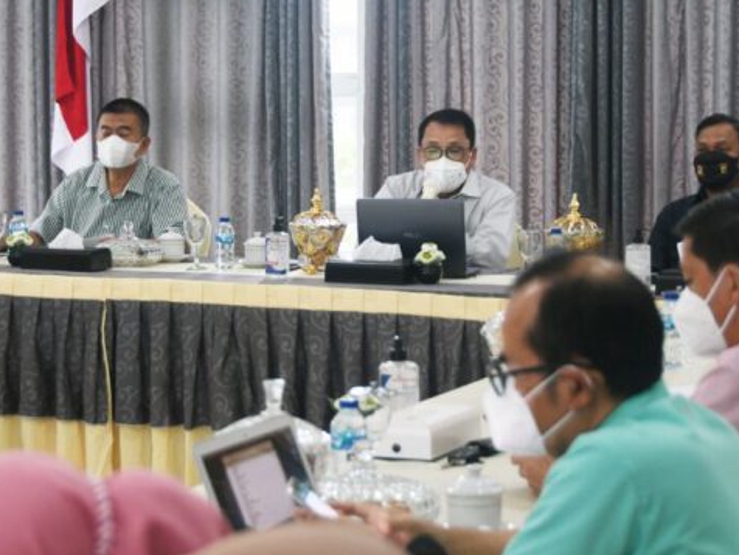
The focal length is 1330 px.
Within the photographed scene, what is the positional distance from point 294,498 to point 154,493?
744mm

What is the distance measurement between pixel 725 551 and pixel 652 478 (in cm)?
11

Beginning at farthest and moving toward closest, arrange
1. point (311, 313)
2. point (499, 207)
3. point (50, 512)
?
1. point (499, 207)
2. point (311, 313)
3. point (50, 512)

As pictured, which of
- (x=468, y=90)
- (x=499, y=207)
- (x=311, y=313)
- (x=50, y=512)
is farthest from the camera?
(x=468, y=90)

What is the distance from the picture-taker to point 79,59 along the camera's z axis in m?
6.08

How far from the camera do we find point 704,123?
4749 mm

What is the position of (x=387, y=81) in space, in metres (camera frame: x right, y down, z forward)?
(0.08, -0.85, 5.78)

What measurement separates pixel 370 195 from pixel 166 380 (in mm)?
1863

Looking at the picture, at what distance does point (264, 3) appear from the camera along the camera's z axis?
5921mm

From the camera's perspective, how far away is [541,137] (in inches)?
224

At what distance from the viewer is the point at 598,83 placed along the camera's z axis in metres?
5.50

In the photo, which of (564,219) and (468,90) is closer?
(564,219)

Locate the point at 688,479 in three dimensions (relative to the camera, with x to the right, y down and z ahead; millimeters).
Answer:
(324, 205, 1359)

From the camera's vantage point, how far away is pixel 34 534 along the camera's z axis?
2.78ft

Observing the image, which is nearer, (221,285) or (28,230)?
(221,285)

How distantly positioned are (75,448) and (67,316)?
1.41 feet

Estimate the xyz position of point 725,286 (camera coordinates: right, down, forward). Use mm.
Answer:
(529, 14, 1984)

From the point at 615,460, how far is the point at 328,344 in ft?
9.01

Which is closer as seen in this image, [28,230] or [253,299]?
[253,299]

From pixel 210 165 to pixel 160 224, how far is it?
1.13m

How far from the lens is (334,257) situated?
454cm

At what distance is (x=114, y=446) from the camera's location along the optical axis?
428 centimetres

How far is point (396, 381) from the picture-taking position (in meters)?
2.71
